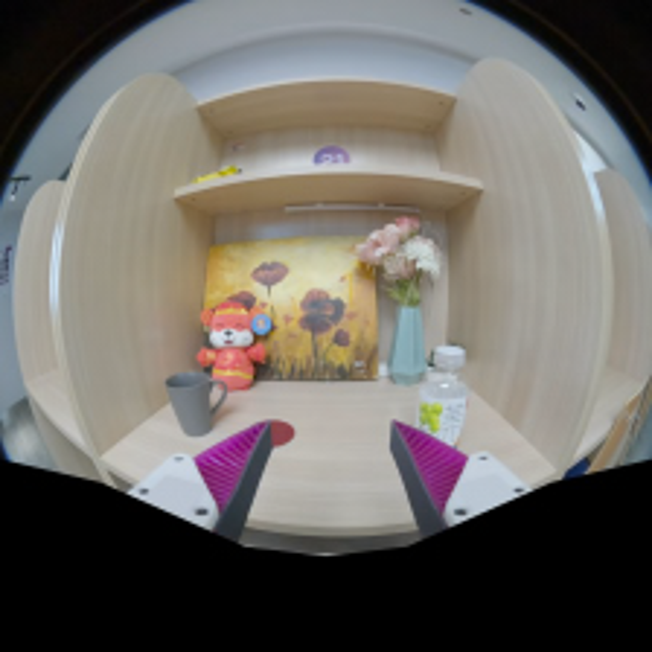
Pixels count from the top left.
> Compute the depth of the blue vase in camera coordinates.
approximately 611 mm
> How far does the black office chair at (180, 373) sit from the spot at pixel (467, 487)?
I can't answer that: there isn't a black office chair in the photo.
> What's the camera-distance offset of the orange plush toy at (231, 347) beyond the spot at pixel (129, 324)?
approximately 212 mm
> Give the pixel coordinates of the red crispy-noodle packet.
This photo doesn't show any red crispy-noodle packet.
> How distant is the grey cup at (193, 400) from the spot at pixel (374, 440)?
approximately 313 mm
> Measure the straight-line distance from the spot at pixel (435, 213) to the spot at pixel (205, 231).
approximately 715 mm
